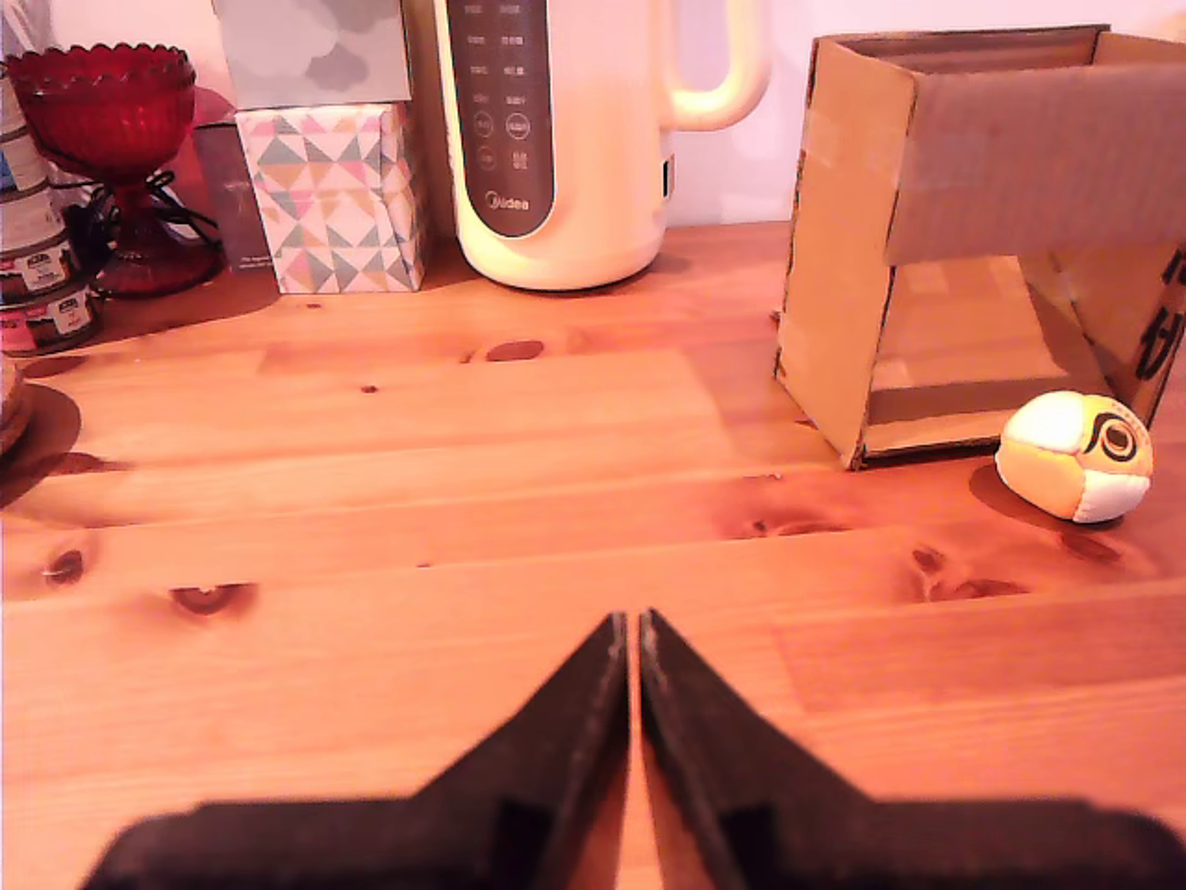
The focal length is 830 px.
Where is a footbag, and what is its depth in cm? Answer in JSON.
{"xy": [1075, 453], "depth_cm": 34.9}
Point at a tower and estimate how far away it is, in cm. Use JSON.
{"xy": [983, 223], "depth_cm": 34.6}
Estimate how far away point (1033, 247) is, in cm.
35.8
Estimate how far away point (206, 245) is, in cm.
65.0
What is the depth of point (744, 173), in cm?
71.1
